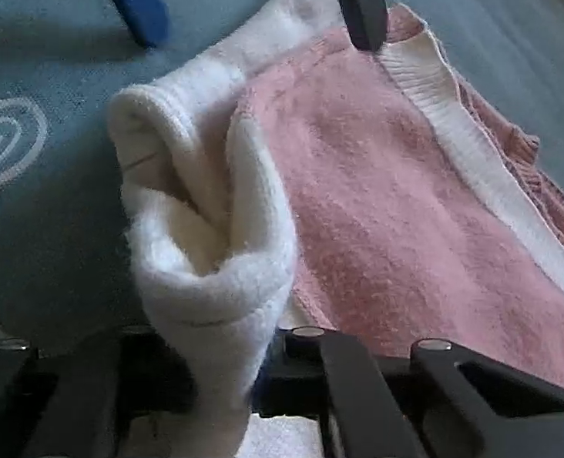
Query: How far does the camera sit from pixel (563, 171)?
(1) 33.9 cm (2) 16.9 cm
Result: 1
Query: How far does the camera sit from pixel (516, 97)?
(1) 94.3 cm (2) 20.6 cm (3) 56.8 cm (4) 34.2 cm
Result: 4
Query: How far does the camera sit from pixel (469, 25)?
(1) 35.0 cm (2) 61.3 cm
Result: 1
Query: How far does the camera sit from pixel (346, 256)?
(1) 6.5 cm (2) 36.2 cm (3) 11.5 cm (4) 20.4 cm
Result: 4
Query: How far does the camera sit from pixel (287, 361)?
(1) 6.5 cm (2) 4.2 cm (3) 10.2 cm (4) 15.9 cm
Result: 3
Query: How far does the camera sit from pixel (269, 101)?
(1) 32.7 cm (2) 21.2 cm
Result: 2
